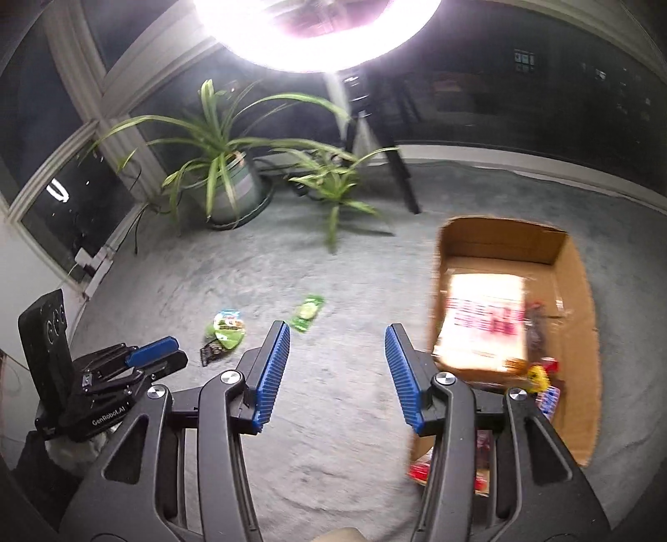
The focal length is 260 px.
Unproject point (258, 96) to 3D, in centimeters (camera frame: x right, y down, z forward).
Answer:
(-15.1, -32.7, 40.9)

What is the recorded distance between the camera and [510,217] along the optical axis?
30.9 centimetres

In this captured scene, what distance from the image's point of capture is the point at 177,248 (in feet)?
1.539

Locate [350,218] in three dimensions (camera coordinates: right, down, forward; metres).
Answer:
(0.023, -0.069, 0.384)

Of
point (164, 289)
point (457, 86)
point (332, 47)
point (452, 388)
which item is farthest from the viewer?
point (164, 289)

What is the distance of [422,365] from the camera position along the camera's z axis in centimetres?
8.6

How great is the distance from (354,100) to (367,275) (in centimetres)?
21.6

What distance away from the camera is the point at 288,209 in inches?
17.24

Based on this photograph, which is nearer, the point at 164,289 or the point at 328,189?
the point at 328,189

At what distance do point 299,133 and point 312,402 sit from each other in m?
0.487

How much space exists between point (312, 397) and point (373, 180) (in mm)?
354

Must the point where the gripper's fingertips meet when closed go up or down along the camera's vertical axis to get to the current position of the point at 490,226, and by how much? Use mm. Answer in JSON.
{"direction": "up", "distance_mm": 79}

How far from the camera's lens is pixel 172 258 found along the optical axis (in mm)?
454

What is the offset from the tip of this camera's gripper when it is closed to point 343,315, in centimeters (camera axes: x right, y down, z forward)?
(0.8, 2.3, 16.1)

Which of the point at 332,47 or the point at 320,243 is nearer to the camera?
the point at 332,47

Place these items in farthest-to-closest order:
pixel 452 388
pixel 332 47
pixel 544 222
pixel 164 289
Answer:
pixel 164 289 → pixel 544 222 → pixel 332 47 → pixel 452 388

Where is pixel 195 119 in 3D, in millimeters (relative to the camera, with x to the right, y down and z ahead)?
(-221, -228, 316)

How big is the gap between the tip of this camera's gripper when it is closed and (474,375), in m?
0.133

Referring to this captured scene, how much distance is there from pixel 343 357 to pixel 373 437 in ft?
0.301

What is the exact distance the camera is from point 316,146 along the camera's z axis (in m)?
0.314

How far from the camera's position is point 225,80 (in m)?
0.399

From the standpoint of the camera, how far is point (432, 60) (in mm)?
294

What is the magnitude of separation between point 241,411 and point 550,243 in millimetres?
330

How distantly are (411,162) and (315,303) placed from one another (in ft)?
1.028

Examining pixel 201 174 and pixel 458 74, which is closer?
pixel 458 74

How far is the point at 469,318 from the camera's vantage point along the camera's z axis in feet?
0.650

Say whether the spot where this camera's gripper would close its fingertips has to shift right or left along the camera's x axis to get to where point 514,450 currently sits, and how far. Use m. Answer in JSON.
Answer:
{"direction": "right", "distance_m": 0.046}
